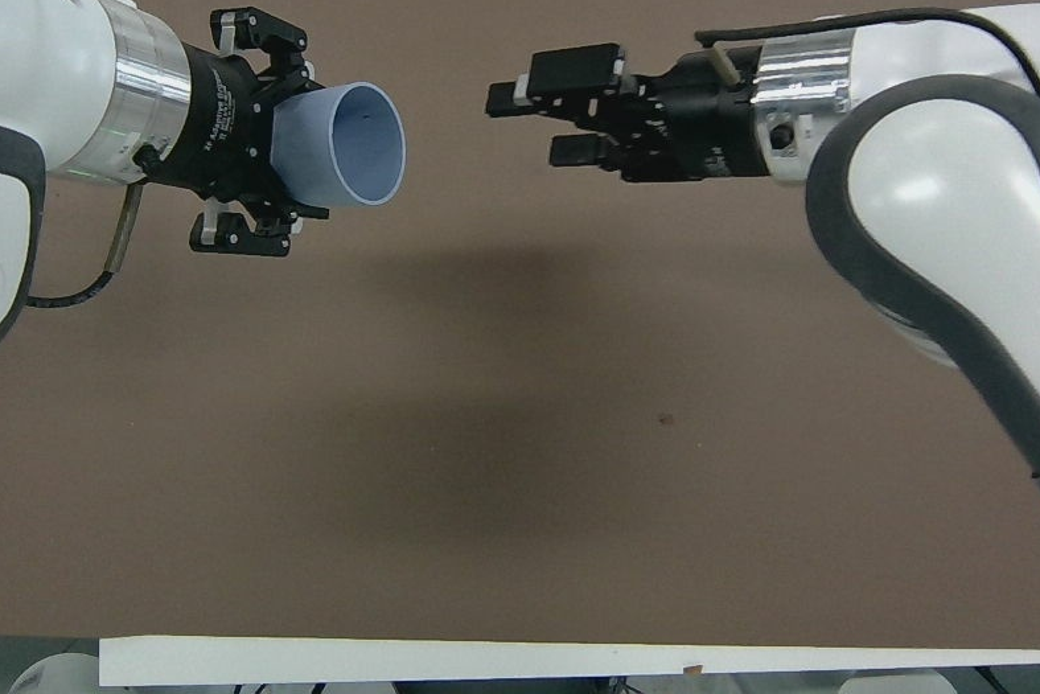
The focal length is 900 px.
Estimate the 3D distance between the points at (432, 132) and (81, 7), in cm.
49.1
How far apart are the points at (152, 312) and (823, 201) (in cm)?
66.8
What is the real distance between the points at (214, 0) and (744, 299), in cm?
58.3
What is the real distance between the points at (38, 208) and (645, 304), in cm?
59.2
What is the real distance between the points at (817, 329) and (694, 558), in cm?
23.9
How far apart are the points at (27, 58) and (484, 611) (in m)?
0.65
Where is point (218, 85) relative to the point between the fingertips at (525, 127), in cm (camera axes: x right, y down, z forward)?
-16.0, -0.6, -15.1
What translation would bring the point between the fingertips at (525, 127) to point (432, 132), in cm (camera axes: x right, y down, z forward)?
-8.2, -2.0, 25.0
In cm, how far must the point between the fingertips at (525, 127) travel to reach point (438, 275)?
27.5
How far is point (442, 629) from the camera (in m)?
0.82
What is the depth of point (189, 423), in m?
0.84
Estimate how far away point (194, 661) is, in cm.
81.6
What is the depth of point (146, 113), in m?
0.41
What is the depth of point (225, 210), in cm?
51.1
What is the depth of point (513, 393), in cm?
84.2
